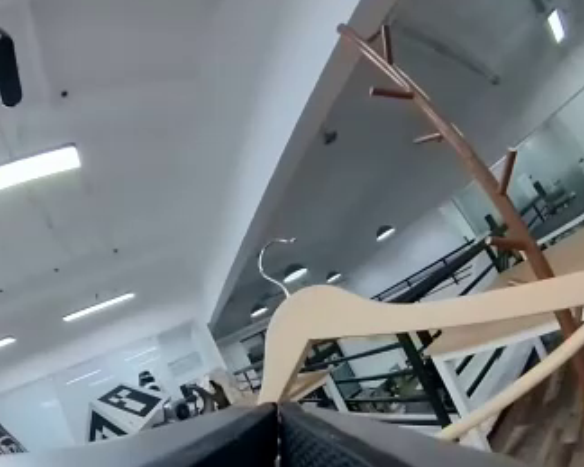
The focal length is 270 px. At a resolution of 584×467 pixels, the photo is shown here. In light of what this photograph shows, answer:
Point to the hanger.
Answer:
(465,316)

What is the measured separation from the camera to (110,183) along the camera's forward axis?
2.924 metres

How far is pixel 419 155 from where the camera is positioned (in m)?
5.105

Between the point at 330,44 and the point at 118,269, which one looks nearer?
the point at 330,44

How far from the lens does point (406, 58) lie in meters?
3.124

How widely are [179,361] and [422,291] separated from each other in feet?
16.489

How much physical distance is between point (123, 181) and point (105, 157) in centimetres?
43.7

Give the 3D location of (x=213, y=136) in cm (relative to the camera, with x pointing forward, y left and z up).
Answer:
(272.1, 80.3, 102.1)

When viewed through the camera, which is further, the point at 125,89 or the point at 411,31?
the point at 411,31

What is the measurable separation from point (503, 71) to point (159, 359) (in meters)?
8.827

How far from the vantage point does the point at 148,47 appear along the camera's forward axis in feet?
6.472

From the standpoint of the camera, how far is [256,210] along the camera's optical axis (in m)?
2.293

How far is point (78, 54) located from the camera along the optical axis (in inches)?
66.08

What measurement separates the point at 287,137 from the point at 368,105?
92.59 inches

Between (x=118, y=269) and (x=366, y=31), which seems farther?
(x=118, y=269)

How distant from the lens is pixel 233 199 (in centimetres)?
266.3

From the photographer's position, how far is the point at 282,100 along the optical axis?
5.439ft

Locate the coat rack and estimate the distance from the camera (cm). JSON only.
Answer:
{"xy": [505, 208], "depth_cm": 46.1}

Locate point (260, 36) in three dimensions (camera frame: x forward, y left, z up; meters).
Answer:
(1.662, 0.202, 1.338)
